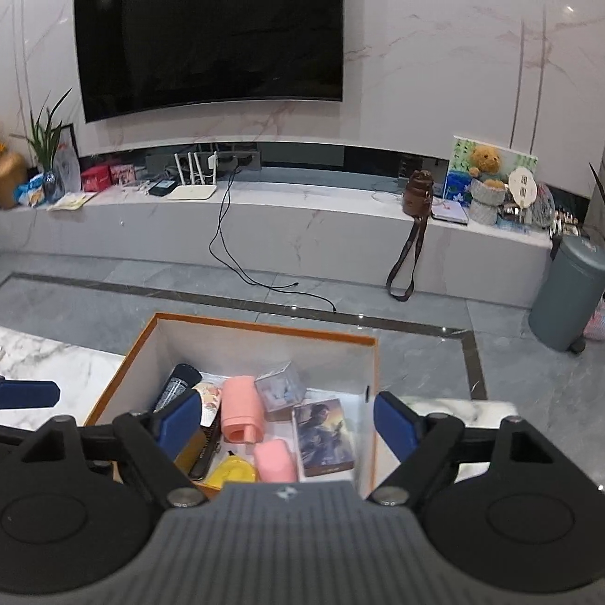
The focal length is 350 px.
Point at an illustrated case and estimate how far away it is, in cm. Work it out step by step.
Location: (325, 438)
Edge pixels: (298, 442), (349, 433)
Size in pixels = √((349 − 298)² + (442 − 433)²) = 52 px
Physical size ≈ 5.7 cm
Distance = focal length × physical size ÷ size in pixels = 350 × 5.7 ÷ 52 = 38.4 cm
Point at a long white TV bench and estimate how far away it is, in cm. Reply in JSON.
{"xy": [294, 232], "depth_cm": 128.4}
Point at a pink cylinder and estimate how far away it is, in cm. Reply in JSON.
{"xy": [241, 412], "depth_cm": 39.1}
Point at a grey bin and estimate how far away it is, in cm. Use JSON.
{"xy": [571, 298], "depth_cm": 91.9}
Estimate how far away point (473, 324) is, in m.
1.162
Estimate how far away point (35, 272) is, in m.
1.522
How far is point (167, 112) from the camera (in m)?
1.295
